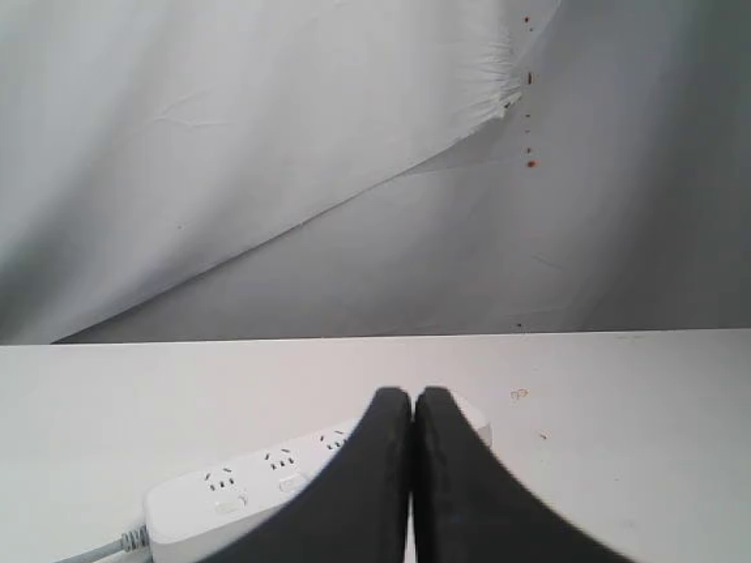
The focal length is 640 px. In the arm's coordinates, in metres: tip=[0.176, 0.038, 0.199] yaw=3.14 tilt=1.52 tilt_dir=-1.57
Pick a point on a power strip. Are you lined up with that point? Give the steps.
Power strip: at (200, 510)
Where the gripper would land, going straight down: below the image
Gap right in the image ≈ -0.142 m
Gap up in the image ≈ 0.229 m
Image right, in the arm's axes = (cos(yaw), sin(yaw)) = (cos(3.14), sin(3.14)) = (-1.000, 0.002)
Image up, in the arm's axes = (-sin(yaw), cos(yaw)) = (-0.002, -1.000)
Move = gap right * image right + gap up * image up = -0.142 * (-1.000, 0.002) + 0.229 * (-0.002, -1.000) = (0.142, -0.229) m
Target = tip + move = (0.176, 0.038) + (0.142, -0.229) = (0.318, -0.191) m
Distance to move = sqrt(0.142^2 + (-0.229)^2) = 0.269 m
Lined up (within 0.02 m)? 0.269 >= 0.02, so no
